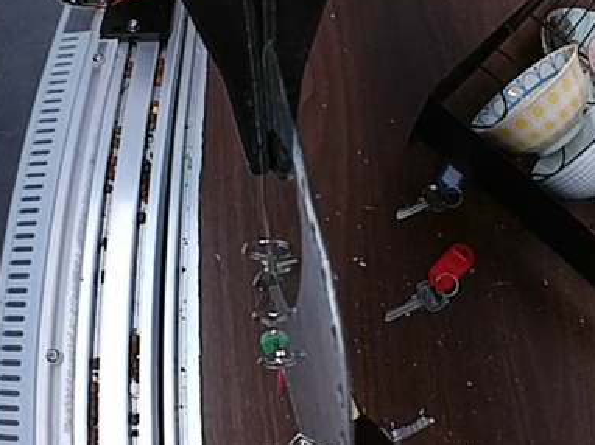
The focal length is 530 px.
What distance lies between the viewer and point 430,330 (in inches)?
15.16

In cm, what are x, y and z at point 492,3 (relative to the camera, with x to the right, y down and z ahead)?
(22.5, -26.4, 56.3)

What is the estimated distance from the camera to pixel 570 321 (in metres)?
0.400

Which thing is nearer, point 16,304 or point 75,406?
point 75,406

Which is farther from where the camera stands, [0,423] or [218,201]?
[218,201]

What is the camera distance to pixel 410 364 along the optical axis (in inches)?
14.66

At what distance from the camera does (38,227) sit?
387mm

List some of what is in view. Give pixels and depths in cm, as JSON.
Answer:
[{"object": "black dish rack", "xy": [561, 224], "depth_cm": 37.4}]

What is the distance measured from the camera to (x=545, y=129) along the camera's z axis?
1.231 ft

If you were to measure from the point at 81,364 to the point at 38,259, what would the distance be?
9.1cm

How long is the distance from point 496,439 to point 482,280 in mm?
128

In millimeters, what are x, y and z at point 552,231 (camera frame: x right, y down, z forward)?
(201, 4, 387)

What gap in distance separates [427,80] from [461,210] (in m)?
0.143

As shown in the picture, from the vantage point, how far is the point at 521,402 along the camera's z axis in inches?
14.43

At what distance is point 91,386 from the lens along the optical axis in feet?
1.125

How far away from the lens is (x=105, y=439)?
1.079 ft

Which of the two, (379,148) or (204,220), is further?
(379,148)

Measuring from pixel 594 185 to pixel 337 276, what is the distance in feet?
0.713
